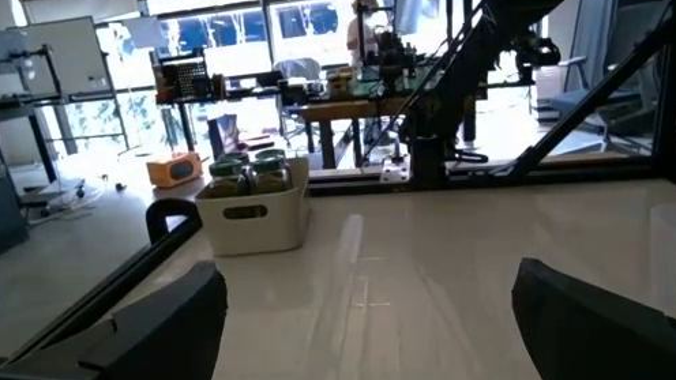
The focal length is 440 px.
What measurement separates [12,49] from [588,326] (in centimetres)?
419.9

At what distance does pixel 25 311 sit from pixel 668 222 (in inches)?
95.87

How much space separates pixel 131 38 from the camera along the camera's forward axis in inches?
140.04

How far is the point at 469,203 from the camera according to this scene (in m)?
0.694

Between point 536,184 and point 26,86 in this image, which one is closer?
point 536,184

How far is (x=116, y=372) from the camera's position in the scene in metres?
0.059

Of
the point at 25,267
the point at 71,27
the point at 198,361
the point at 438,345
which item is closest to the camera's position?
the point at 198,361

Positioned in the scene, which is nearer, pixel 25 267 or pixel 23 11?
pixel 25 267

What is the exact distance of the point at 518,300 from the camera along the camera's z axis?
0.103 meters

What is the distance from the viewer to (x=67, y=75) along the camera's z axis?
338.5 centimetres

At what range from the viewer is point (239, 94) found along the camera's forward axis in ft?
9.496

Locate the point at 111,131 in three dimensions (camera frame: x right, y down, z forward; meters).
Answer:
(-2.020, -0.520, 3.887)

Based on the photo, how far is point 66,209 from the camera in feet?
11.176

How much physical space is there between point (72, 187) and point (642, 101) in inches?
159.42

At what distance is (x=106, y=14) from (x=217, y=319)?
184.03 inches

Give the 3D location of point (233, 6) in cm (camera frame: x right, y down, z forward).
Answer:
(-90.6, -159.2, 385.5)

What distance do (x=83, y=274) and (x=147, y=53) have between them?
2.109m

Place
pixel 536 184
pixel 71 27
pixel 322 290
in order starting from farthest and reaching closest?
pixel 71 27
pixel 536 184
pixel 322 290

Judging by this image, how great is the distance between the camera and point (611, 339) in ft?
0.240

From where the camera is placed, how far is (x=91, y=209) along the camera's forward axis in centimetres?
332.4

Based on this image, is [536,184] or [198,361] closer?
[198,361]

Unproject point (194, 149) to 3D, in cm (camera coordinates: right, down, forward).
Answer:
(-113.6, -32.1, 347.1)

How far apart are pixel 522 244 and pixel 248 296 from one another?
34.1 cm
